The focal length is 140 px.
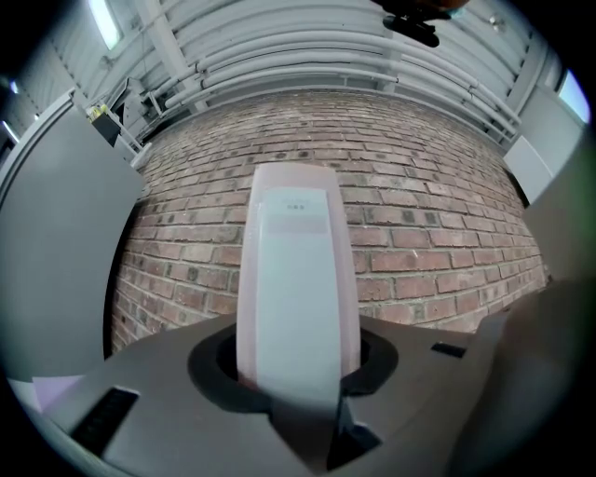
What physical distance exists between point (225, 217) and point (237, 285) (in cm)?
19.6

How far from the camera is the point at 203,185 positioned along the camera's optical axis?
44.3 centimetres

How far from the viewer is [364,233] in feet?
1.020

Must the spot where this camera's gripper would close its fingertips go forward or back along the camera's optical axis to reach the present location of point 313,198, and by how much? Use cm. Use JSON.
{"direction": "back", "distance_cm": 2.6}

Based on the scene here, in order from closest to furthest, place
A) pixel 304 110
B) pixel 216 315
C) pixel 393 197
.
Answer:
pixel 216 315 < pixel 393 197 < pixel 304 110

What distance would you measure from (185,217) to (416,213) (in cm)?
70.6

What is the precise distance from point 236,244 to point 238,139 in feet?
1.729

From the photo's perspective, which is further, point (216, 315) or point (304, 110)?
point (304, 110)

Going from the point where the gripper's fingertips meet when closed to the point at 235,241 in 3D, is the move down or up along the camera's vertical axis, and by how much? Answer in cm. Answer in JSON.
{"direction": "up", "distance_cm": 4.5}

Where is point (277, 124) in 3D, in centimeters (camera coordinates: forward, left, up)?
(55.3, 9.7, 54.1)

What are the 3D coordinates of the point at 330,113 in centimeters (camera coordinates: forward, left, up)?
(56.5, -16.6, 64.0)

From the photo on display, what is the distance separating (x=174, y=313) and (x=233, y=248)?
0.253 metres

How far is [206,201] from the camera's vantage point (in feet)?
1.339

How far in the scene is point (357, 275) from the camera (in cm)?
27.9

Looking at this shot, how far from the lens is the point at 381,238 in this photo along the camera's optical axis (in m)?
0.302

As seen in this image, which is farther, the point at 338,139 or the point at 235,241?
the point at 338,139

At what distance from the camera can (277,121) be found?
0.566m

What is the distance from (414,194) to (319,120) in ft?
1.711

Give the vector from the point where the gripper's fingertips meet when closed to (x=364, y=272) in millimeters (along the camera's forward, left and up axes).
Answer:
(169, -135, -19)

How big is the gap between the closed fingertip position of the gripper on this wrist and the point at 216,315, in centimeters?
28.2

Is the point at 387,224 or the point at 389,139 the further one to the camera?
the point at 389,139

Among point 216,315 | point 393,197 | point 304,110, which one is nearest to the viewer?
point 216,315

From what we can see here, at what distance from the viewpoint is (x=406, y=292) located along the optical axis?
0.819 feet

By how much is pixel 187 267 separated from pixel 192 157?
22.69 inches

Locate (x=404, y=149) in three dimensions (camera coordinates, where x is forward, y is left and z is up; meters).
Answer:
(0.419, -0.423, 0.353)

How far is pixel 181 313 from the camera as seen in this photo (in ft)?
0.916

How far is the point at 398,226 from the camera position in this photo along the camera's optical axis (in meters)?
0.308
